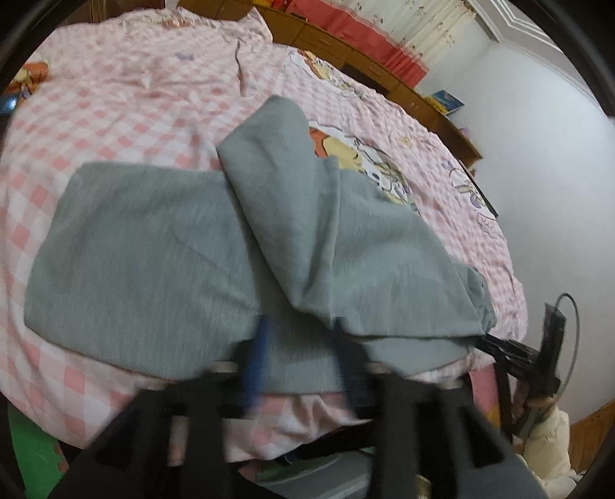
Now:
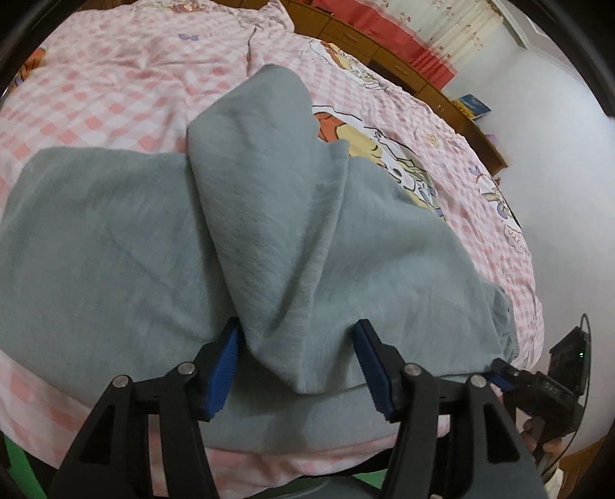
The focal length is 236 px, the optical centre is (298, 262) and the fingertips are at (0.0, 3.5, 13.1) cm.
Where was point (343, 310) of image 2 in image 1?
[347, 280]
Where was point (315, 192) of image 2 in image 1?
[319, 198]
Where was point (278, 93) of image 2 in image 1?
[287, 123]
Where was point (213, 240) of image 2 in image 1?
[255, 235]
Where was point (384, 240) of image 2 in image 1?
[370, 230]
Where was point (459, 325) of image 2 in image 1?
[436, 295]
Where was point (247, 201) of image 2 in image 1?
[280, 207]
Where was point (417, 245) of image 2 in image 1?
[395, 233]
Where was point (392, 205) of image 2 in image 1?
[373, 204]
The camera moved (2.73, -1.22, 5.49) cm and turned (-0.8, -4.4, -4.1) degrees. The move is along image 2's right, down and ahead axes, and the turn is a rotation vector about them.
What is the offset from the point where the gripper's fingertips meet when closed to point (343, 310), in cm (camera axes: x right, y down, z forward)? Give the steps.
Same point in image 1: (347, 280)
Lens distortion: small
Without the rotation = (347, 280) rotated by (0.8, 4.4, 4.1) degrees = (365, 281)
Disparity in y = 281 − 310 = -29 px
Pixels from centre = 281 − 262 = 19 px
Depth = (focal length × move down − pixels from centre × move ahead) / disparity = (236 × (-1.22) − 19 × 5.49) / (-29) = (-287.92 − 104.31) / (-29) = -392.23 / (-29) = 13.5 cm
Right of the camera = (x − centre x) × depth / focal length = (343 − 298) × 13.5 / 236 = 2.6 cm
Down from the camera = (y − centre y) × depth / focal length = (310 − 262) × 13.5 / 236 = 2.7 cm
From the fingertips = (right, down, depth) − fingertips = (2.6, 2.7, 13.5) − (0.0, 3.5, 13.1) = (2.6, -0.8, 0.4) cm
Would closing now pinch that exact spot? maybe
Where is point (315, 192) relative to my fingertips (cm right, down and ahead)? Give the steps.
Same point in image 1: (319, 198)
Lens distortion: small
Without the rotation = (319, 198) rotated by (0.8, 4.4, 4.1) degrees = (342, 196)
Disparity in x = 342 − 315 = 27 px
Pixels from centre = 342 − 298 = 44 px
Depth = (focal length × move right − pixels from centre × move ahead) / disparity = (236 × 2.73 − 44 × 5.49) / 27 = (644.28 − 241.56) / 27 = 402.72 / 27 = 14.9 cm
Right of the camera = (x − centre x) × depth / focal length = (315 − 298) × 14.9 / 236 = 1.1 cm
Down from the camera = (y − centre y) × depth / focal length = (192 − 262) × 14.9 / 236 = -4.4 cm
From the fingertips = (right, down, depth) − fingertips = (1.1, -4.4, 14.9) − (0.0, 3.5, 13.1) = (1.1, -7.9, 1.8) cm
Would closing now pinch that exact spot? no
